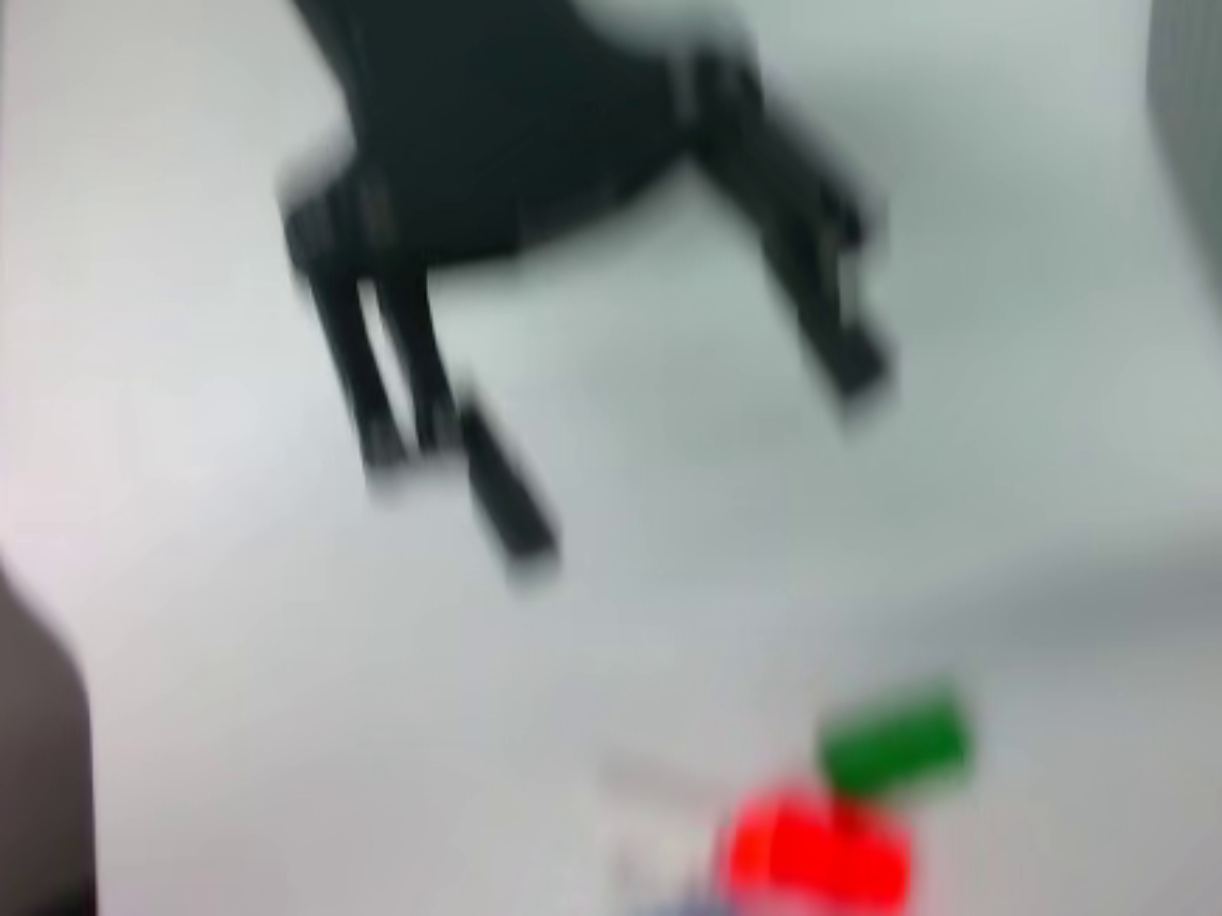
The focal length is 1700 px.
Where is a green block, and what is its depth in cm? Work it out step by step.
Position in the image: (877, 748)
Endpoints: (818, 764), (965, 727)
Apparent size = √((965 - 818)² + (764 - 727)²) = 152 px
True size ≈ 3.3 cm
Depth = focal length × true size / apparent size = 1700 × 3.3 / 152 = 36.9 cm
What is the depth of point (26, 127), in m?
0.526
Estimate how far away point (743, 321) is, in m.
0.449
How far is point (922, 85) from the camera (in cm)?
49.1
